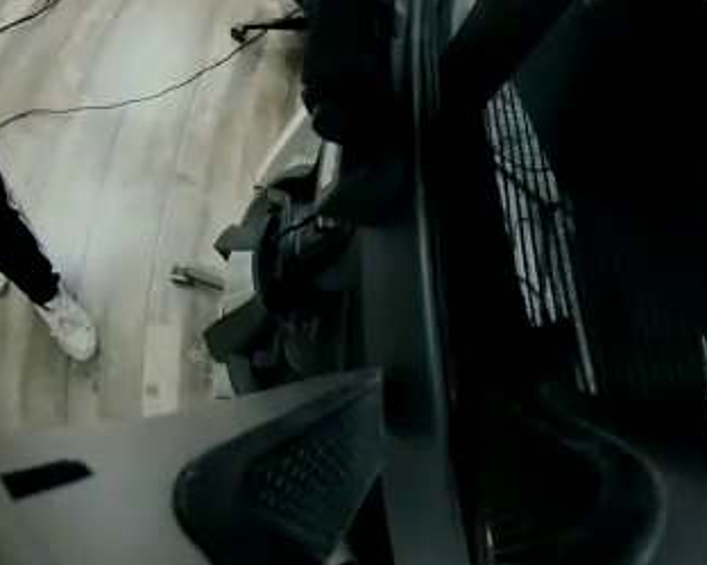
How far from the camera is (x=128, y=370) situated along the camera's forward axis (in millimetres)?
870

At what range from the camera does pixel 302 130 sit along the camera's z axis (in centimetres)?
79.9

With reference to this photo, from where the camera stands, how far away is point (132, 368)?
87.7 cm

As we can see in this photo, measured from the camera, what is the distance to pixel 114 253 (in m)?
0.876

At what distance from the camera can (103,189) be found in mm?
860

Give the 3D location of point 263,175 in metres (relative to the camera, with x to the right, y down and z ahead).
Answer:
(-0.296, -0.334, 1.068)

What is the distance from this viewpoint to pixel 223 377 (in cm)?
100.9

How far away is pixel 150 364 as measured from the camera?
0.903m

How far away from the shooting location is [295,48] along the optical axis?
48.94 inches

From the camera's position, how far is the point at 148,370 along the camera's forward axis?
0.897 m
